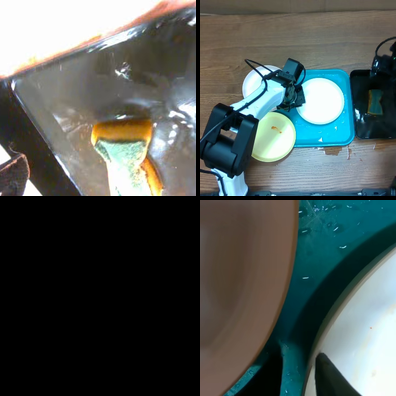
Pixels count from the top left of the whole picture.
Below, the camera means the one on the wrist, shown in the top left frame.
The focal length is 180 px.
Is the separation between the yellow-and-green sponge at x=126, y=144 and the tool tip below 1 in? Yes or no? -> No
